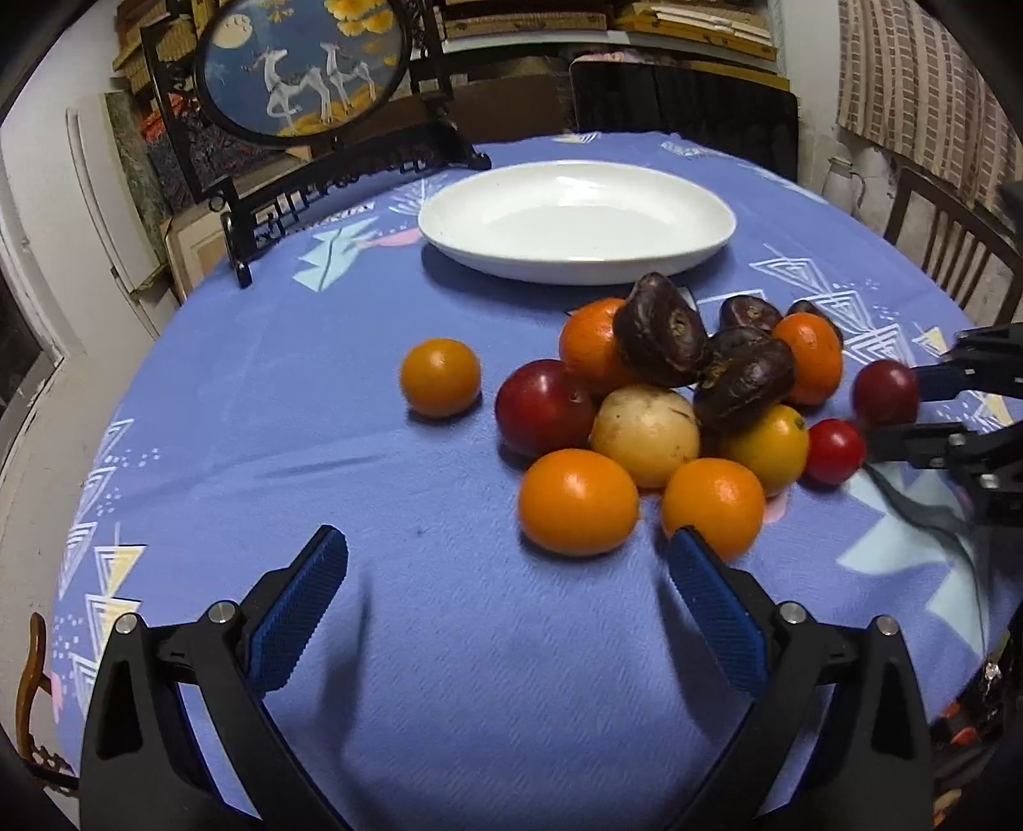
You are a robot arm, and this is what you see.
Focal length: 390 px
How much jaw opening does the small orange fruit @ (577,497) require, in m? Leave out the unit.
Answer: 0.038
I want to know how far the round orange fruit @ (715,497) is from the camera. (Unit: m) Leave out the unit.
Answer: 0.107
